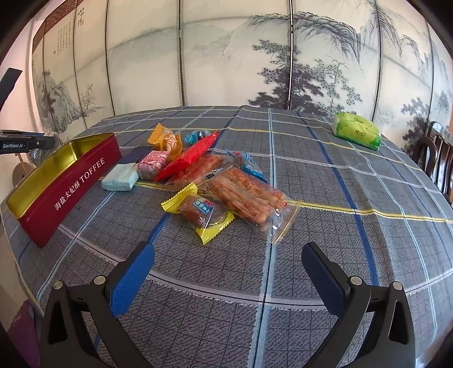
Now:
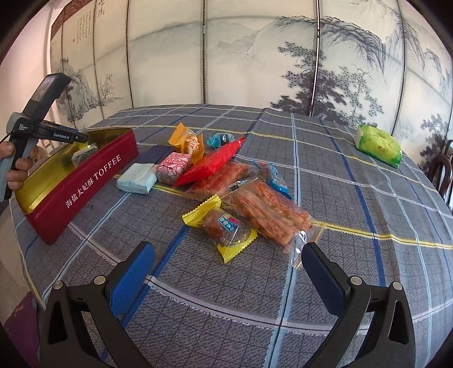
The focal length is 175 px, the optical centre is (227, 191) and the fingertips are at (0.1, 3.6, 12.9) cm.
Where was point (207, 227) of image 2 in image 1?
[185, 211]
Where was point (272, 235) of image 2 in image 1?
[248, 215]
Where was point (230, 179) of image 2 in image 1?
[206, 169]
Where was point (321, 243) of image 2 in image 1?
[299, 220]
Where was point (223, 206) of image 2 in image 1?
[200, 193]
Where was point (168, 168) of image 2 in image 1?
[148, 165]
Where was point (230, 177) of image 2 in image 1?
[205, 167]
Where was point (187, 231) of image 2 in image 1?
[167, 219]
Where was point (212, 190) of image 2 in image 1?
[189, 179]
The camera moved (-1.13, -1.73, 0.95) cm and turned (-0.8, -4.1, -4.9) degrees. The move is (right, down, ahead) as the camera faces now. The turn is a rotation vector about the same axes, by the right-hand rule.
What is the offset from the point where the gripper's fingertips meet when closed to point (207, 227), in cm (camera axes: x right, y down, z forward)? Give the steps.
Same point in image 1: (185, 211)
Lens distortion: small
Without the rotation = (185, 211) rotated by (0.8, 4.1, 4.9) degrees = (197, 205)
Shift in y = 205 - 227 = -22 px
Pixels from centre = 205 - 191 = 14 px
Depth = (focal length * move down - pixels from centre * move ahead) / shift = (175 * (-1.73) - 14 * 0.95) / (-22) = (-302.75 - 13.3) / (-22) = -316.05 / (-22) = 14.4 cm
Right of the camera = (x - centre x) * depth / focal length = (207 - 227) * 14.4 / 175 = -1.6 cm
Down from the camera = (y - centre y) * depth / focal length = (227 - 191) * 14.4 / 175 = 3.0 cm
Offset = (right, down, depth) - fingertips = (-1.6, 3.0, 14.4) - (0.1, 3.6, 12.9) = (-1.7, -0.6, 1.5) cm
Between the fingers? no
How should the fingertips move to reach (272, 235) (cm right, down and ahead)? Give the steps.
Same point in image 1: (248, 215)
Lens distortion: too large to triangulate
Depth ≈ 14.5 cm
Right of the camera ≈ 3.9 cm
Down from the camera ≈ 3.8 cm
Offset = (right, down, depth) - fingertips = (3.9, 3.8, 14.5) - (0.1, 3.6, 12.9) = (3.8, 0.2, 1.6) cm
Between the fingers? maybe
